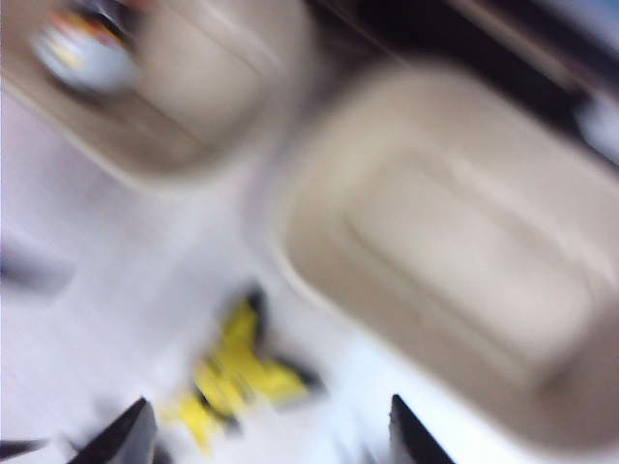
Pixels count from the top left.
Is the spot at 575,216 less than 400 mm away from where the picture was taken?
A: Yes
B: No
A
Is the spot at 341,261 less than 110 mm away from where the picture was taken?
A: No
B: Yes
A
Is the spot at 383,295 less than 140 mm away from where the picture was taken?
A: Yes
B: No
B
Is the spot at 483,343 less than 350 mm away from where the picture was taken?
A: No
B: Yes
B
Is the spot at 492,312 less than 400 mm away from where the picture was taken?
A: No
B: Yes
B
